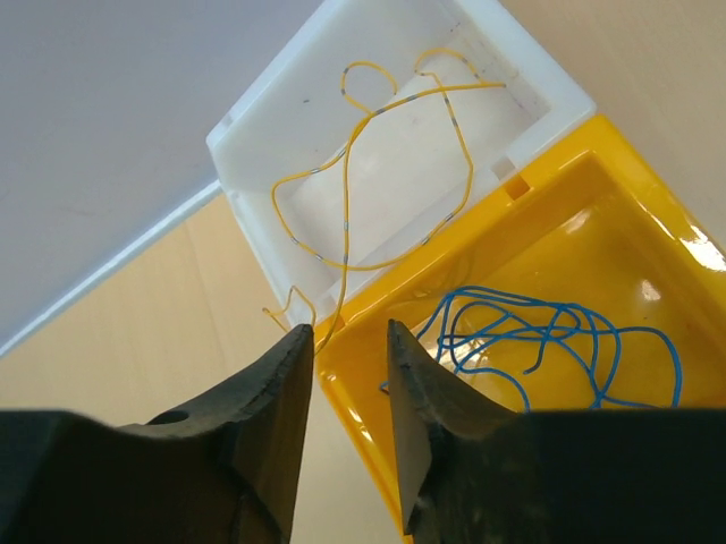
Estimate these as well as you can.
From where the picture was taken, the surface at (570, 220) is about 22cm away.
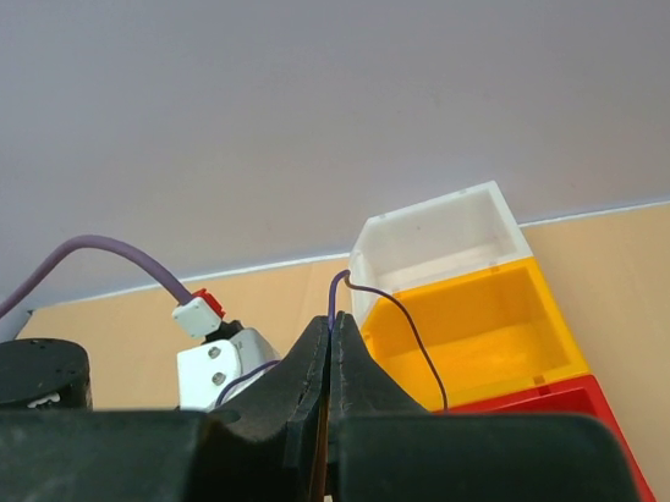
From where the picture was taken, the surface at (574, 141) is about 46cm away.
